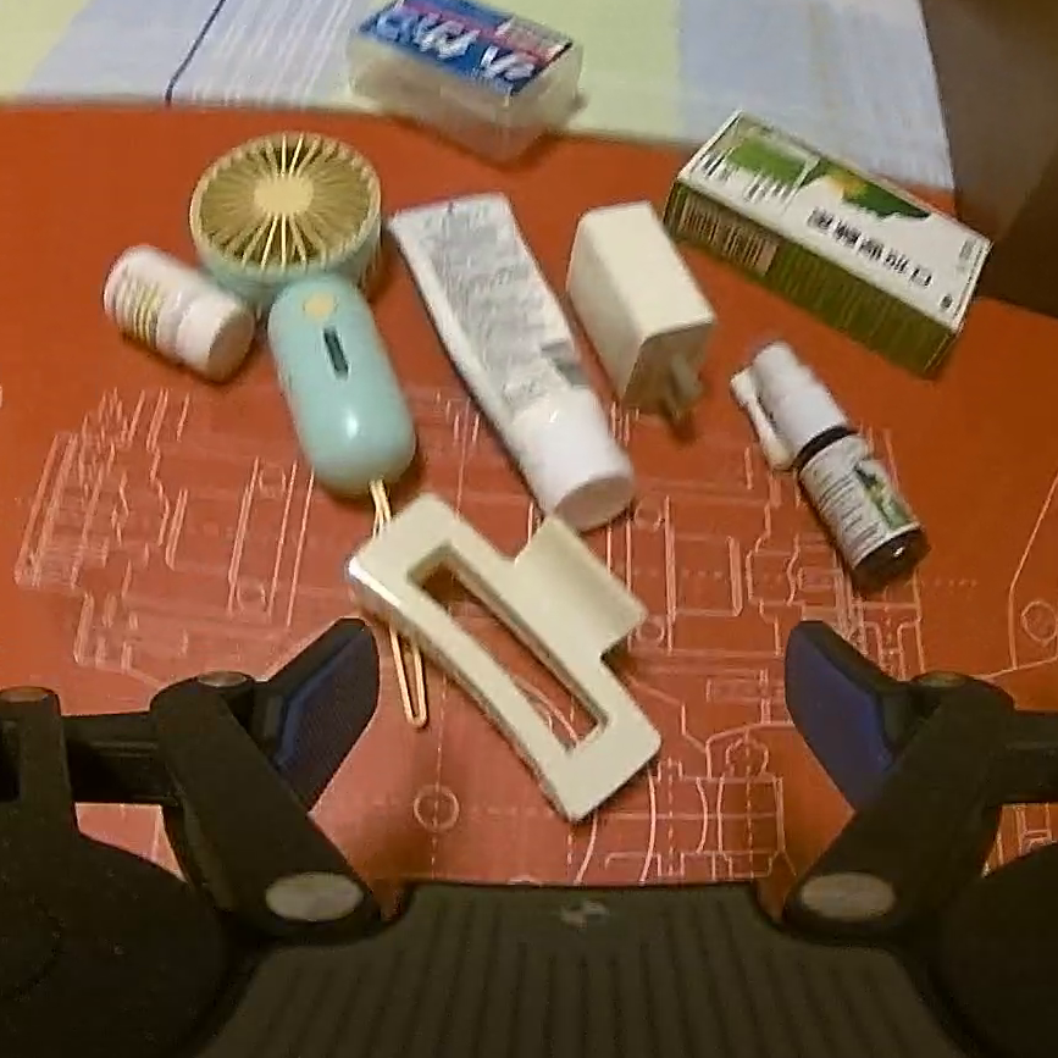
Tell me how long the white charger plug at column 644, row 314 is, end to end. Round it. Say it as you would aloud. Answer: Seven centimetres
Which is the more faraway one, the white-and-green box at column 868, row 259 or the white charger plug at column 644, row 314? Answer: The white-and-green box
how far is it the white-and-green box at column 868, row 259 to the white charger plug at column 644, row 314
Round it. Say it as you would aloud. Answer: Ten centimetres
